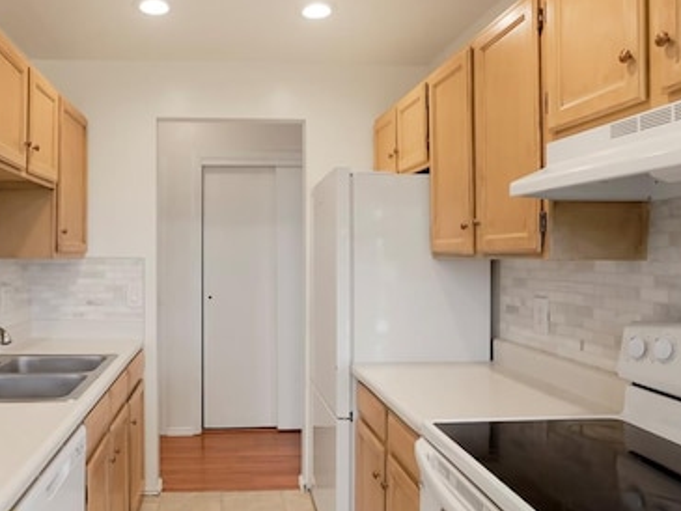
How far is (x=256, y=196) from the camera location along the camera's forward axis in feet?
12.8

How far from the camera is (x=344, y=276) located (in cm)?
218

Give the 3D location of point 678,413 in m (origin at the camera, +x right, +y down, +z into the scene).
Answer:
(0.77, 0.37, 1.37)

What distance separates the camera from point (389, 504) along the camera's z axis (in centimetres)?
181

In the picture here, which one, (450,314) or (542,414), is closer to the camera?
(542,414)

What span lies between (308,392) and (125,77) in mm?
2020

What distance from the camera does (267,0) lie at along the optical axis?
2.16m

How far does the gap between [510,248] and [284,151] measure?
8.10 feet

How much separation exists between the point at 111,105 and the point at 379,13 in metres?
1.49

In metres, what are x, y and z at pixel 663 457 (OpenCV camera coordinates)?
(0.68, 0.44, 1.27)

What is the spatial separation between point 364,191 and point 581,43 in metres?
0.95

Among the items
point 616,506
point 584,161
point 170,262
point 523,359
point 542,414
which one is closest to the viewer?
point 616,506

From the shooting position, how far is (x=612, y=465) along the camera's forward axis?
123cm

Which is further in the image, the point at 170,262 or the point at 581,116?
the point at 170,262

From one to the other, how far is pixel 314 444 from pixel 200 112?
6.25 ft

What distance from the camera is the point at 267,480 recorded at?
307 cm

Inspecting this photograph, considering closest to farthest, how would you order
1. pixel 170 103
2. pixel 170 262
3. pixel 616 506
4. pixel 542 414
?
pixel 616 506, pixel 542 414, pixel 170 103, pixel 170 262

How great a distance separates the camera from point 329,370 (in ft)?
7.56

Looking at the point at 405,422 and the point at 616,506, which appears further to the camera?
the point at 405,422

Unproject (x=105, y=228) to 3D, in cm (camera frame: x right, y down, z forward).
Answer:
(-131, -15, 270)

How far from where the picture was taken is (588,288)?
6.15 feet

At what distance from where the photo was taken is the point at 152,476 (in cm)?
274

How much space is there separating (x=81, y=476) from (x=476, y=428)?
112cm
